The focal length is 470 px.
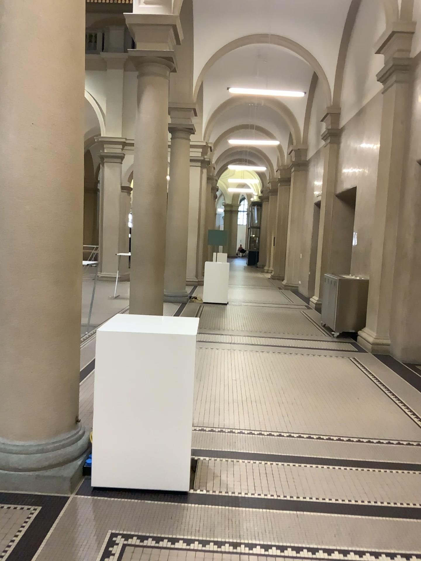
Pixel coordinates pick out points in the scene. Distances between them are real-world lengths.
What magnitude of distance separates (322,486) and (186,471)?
0.90 metres

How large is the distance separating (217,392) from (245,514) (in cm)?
207

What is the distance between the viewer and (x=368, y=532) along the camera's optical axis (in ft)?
8.40

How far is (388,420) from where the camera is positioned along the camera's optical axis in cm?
419

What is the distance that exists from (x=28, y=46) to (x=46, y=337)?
172 cm

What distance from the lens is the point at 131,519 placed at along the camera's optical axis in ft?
8.54

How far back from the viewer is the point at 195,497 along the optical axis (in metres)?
2.83

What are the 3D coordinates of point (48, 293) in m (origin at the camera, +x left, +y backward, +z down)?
(0.98, -2.85, 0.12)

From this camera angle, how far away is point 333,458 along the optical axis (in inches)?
135

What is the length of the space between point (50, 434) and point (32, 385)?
0.36 meters

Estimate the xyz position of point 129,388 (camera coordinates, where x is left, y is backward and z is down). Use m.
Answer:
(0.48, -2.81, 0.68)

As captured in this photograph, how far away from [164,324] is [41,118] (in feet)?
4.68

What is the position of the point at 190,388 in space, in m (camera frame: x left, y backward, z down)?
(0.11, -2.82, 0.68)

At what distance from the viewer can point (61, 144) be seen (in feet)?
9.27

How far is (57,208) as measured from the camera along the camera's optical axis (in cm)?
283

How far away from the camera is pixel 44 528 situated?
2.46m

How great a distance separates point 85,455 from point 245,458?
3.68ft

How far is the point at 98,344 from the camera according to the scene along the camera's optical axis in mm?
2812
